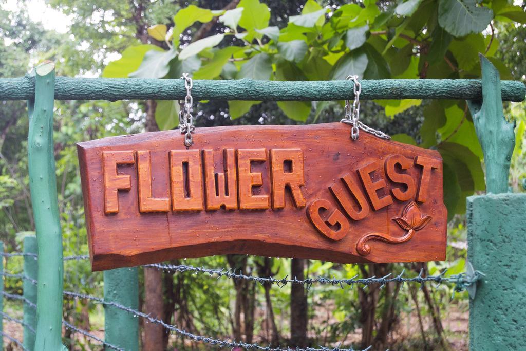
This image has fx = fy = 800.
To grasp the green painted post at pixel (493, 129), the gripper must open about 0.1m.
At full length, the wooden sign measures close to 0.9m.
